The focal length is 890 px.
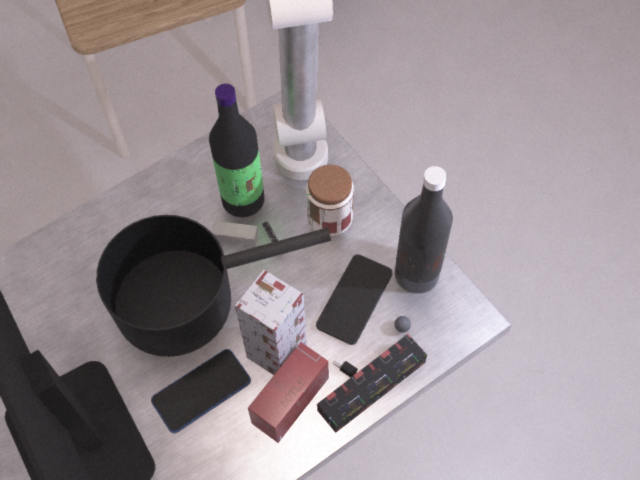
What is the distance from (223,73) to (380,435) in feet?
3.82

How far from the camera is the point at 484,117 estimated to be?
2515 mm

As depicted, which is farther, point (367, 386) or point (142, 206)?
point (142, 206)

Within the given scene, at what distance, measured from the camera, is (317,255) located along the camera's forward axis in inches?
59.27

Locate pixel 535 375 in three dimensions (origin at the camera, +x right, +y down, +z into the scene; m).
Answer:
(0.521, 0.328, 2.142)

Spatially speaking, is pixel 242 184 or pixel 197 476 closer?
pixel 197 476

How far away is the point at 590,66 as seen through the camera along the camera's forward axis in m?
2.60

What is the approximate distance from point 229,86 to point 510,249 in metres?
1.21

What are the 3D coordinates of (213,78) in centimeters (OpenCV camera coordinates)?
(-31.2, -47.3, 259.5)

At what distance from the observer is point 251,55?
263.5 centimetres

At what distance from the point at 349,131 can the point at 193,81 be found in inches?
19.24

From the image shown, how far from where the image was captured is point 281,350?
51.21 inches

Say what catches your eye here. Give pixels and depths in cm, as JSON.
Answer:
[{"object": "bottle", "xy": [424, 235], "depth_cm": 130.2}, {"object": "box", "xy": [271, 321], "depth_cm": 122.8}]

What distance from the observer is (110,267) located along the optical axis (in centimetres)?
142.0

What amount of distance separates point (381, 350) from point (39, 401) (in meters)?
0.55

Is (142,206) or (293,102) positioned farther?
(142,206)

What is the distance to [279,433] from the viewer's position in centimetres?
131.9

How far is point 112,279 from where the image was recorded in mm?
1438
